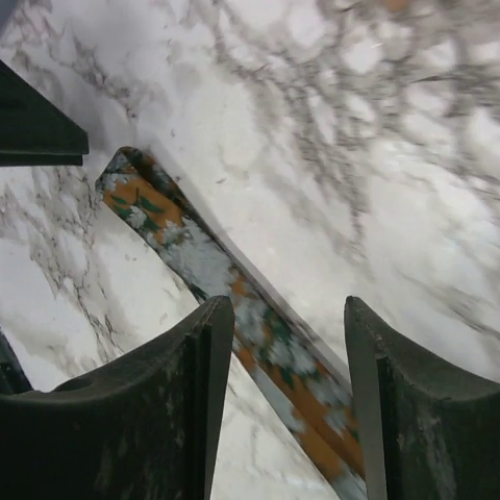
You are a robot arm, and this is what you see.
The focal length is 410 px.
Looking at the image, is the fabric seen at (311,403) situated on the gripper's left or right?
Answer: Right
